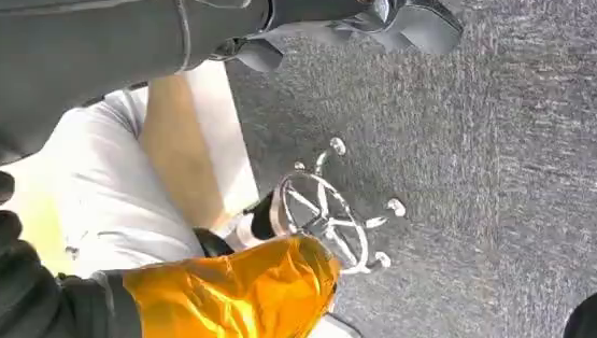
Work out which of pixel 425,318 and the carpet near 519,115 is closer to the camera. the carpet near 519,115
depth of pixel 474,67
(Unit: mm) approx. 829 millimeters
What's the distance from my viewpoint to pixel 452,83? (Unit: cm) approx. 88.6 centimeters
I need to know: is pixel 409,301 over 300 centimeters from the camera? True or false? false
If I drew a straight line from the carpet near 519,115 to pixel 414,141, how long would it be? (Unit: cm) approx. 27.5 centimeters
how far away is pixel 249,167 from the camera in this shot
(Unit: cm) approx. 175.5 centimeters
